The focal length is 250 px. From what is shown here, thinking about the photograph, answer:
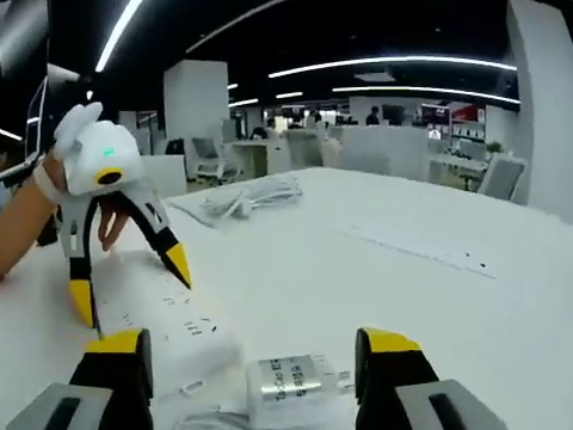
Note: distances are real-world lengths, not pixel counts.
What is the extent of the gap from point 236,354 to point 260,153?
3516mm

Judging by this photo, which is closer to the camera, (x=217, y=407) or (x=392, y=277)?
(x=217, y=407)

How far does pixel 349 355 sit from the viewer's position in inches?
6.84

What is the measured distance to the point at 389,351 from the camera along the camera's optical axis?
0.080 m

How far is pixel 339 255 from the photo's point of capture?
1.112 ft

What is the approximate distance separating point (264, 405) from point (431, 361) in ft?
0.467

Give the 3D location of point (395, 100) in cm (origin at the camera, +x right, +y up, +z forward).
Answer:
(229.0, 231.5, 444.4)

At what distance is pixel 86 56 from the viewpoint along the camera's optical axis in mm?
2502

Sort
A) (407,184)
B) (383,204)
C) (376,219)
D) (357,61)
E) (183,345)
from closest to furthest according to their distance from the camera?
(183,345)
(376,219)
(383,204)
(407,184)
(357,61)

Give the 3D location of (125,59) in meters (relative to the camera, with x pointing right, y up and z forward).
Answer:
(-2.784, 2.917, 3.237)

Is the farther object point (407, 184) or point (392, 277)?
point (407, 184)

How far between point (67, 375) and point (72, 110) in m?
0.233

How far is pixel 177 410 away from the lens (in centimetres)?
11.7

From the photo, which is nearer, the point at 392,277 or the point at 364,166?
the point at 392,277

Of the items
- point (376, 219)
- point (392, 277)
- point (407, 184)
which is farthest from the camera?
point (407, 184)

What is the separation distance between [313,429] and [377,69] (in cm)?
544.6

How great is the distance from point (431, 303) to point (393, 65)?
17.443ft

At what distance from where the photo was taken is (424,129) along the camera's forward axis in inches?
37.09

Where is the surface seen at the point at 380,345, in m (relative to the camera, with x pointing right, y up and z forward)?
(0.039, -0.051, 0.086)

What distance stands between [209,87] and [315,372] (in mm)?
5284

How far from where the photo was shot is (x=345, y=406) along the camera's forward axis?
0.128 meters

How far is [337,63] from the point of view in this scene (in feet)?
13.752

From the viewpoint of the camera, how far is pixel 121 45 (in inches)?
108.43
